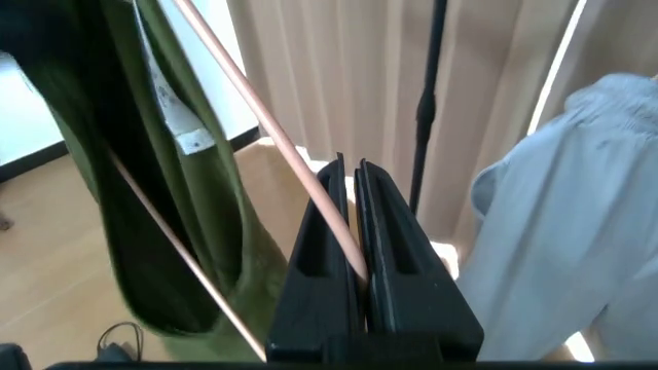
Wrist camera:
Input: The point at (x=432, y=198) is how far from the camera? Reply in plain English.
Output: The camera's distance to the point at (x=432, y=198) comes out to 112.7 centimeters.
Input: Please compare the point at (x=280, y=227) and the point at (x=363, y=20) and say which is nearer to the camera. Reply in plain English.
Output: Of the point at (x=363, y=20) and the point at (x=280, y=227), the one nearer the lens is the point at (x=363, y=20).
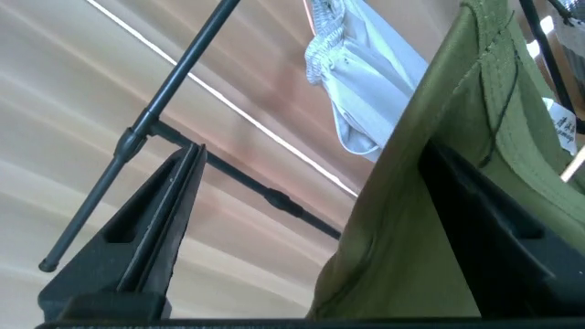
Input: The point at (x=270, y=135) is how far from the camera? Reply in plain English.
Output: The camera's distance to the point at (x=270, y=135) comes out to 87.4 centimeters.
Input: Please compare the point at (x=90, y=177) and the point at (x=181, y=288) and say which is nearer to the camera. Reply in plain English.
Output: Of the point at (x=181, y=288) and the point at (x=90, y=177), the one nearer the lens is the point at (x=90, y=177).
